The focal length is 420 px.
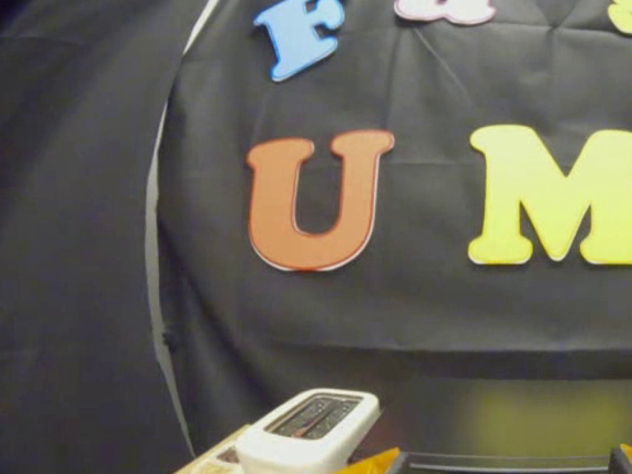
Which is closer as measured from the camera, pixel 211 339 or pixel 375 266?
pixel 375 266

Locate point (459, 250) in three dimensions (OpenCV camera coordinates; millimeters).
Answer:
(244, 26, 680)

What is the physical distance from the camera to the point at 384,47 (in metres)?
0.86

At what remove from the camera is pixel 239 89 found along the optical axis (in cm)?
98.0

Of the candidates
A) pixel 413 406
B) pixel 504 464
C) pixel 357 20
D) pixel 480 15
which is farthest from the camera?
pixel 357 20

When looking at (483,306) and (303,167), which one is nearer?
(483,306)

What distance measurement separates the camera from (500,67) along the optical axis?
0.76 meters

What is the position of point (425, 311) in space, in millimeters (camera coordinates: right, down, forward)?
(182, 144, 671)

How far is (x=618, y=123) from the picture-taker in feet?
2.09

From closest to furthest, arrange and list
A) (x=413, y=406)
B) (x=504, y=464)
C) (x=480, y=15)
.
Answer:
(x=504, y=464) → (x=413, y=406) → (x=480, y=15)

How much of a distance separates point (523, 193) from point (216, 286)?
629 mm

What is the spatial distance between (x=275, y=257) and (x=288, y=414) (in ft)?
1.29

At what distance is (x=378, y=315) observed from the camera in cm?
70.0

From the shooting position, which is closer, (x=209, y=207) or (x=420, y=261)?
(x=420, y=261)

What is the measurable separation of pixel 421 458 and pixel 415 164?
60.4 centimetres

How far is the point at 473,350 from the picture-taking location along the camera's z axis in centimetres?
61.3

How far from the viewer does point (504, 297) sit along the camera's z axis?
2.051ft

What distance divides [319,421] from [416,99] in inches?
27.07

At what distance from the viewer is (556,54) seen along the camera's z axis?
0.72m

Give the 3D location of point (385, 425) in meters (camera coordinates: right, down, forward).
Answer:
(0.053, 0.198, 0.350)

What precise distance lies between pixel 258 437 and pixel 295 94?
786 mm

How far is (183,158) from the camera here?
3.084ft

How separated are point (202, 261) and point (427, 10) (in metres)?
0.81
